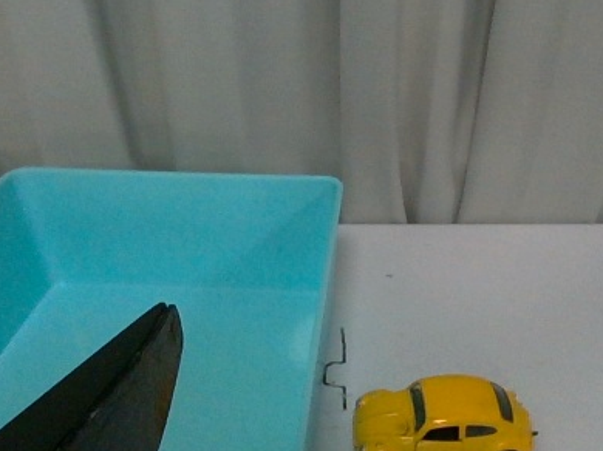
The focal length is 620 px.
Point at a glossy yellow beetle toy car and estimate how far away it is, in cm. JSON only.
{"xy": [446, 420], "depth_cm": 34.3}
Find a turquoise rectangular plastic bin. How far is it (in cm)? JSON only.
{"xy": [64, 254], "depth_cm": 47.6}
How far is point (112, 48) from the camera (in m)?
0.468
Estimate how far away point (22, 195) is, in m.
0.445
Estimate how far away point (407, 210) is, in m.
0.562
